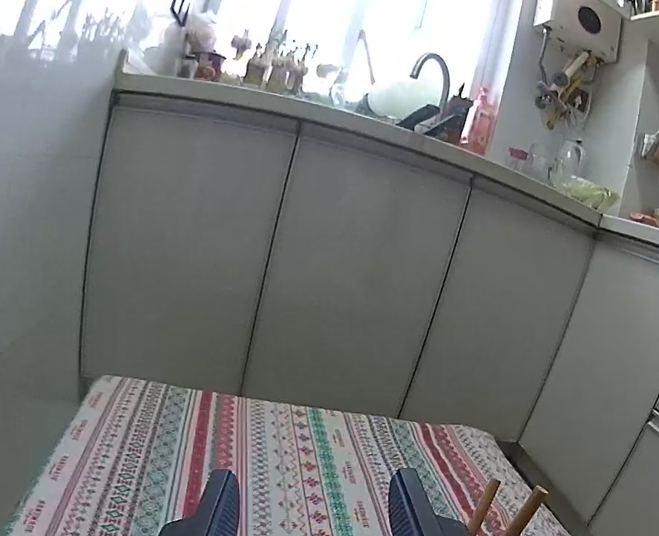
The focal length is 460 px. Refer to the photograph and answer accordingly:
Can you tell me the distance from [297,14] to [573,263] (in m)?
1.26

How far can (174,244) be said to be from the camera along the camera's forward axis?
0.93 m

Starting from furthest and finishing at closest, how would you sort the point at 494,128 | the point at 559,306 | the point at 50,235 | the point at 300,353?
the point at 494,128, the point at 559,306, the point at 300,353, the point at 50,235

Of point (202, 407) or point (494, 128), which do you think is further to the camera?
point (494, 128)

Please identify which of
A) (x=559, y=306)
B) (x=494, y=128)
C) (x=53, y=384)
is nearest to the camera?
(x=53, y=384)

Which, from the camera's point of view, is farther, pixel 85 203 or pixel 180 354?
pixel 180 354

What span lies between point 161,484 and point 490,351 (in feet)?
3.05

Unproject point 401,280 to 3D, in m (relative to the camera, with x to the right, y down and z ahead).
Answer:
(0.163, 0.027, 1.026)

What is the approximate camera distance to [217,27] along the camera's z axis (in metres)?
1.38

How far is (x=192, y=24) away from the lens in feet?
4.21

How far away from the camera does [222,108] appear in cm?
89.1

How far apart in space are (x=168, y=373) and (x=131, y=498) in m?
0.67

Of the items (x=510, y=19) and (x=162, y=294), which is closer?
(x=162, y=294)

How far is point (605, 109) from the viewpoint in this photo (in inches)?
57.97

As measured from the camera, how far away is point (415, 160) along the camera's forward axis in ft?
3.21

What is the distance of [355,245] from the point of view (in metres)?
0.99

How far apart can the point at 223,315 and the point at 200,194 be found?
26.7 cm

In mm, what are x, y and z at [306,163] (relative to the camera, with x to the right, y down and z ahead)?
(-46, -221, 943)

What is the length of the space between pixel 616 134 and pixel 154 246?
5.154 ft

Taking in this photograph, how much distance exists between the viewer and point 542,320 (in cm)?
111.0

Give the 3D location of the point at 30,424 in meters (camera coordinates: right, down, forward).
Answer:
(-0.566, 0.265, 0.687)

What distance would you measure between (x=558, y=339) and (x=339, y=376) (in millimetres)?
617

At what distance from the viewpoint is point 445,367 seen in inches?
43.02
